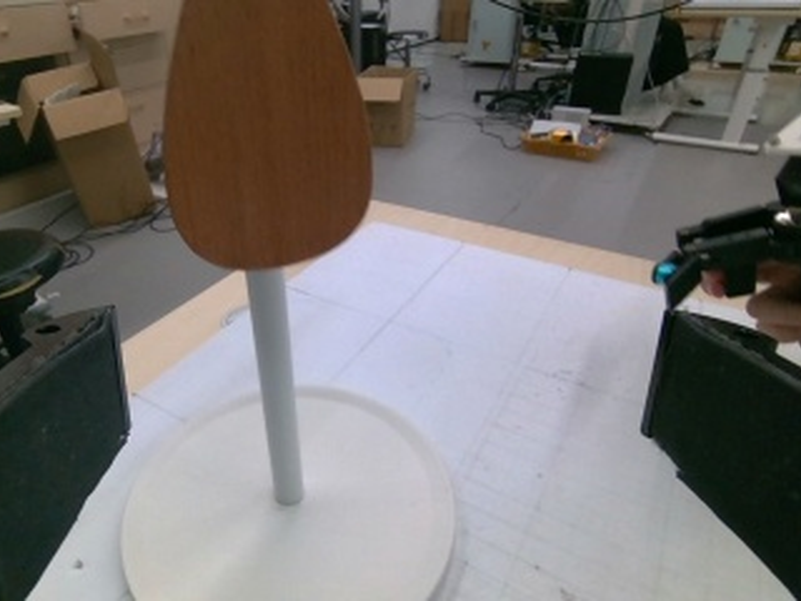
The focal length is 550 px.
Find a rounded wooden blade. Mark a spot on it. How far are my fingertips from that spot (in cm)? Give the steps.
Where the fingertips would meet: at (376, 336), depth ≈ 11.4 cm
Rounded wooden blade: at (266, 118), depth ≈ 18.2 cm
Forward = object depth - fingertip depth = 18.2 - 11.4 = 6.8 cm
Right of the fingertips ≈ -3.1 cm
Down from the fingertips ≈ -6.8 cm
Total distance = sqrt(forward^2 + right^2 + down^2) = sqrt(6.8^2 + (-3.1)^2 + (-6.8)^2) = 10.1 cm
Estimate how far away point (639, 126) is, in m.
3.111
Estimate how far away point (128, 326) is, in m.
1.646
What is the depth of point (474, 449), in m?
0.390
